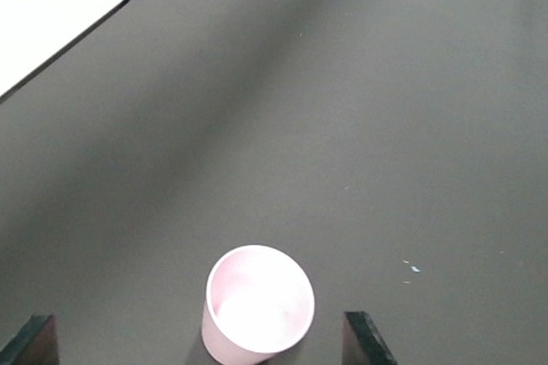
can u tell if the cup at <256, 308> is left or right of gripper

right

I need the approach-axis distance from the fingertips to the cup at <256, 308>. Roughly is fine.

22 cm

